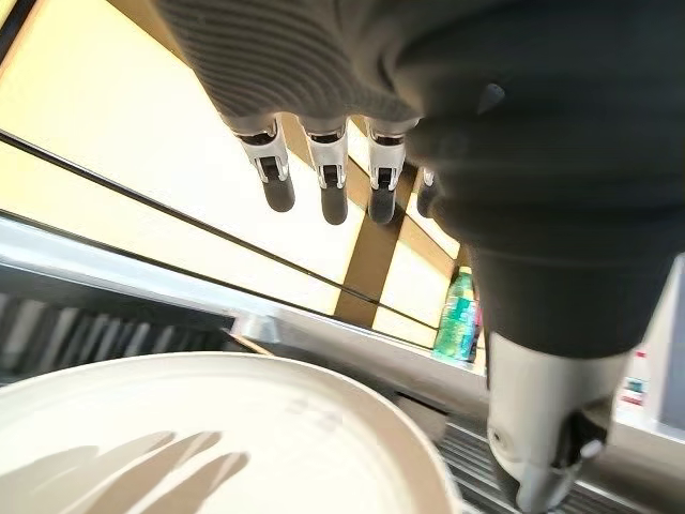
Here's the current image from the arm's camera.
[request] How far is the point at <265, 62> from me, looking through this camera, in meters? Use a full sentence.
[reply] The distance between the camera and the point at <265, 62> comes out to 0.072 metres.
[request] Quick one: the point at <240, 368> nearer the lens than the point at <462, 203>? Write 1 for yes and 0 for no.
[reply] 0
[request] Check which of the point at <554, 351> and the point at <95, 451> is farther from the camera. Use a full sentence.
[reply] Between the point at <554, 351> and the point at <95, 451>, the one lying at greater depth is the point at <95, 451>.
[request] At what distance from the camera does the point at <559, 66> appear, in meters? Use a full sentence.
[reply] Looking through the camera, the point at <559, 66> is about 0.045 metres away.
